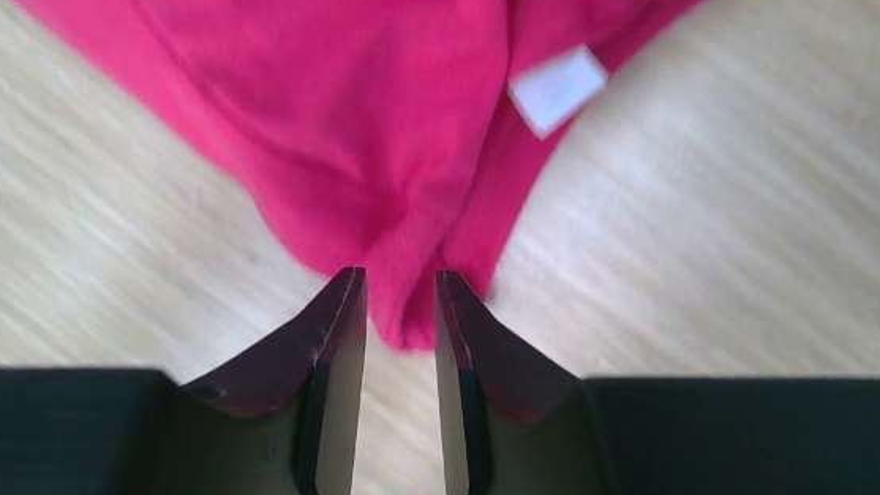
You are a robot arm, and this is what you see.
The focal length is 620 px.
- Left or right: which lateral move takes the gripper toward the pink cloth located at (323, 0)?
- left
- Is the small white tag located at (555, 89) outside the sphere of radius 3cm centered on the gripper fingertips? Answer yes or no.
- yes
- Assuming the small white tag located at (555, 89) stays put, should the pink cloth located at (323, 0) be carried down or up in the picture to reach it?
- down
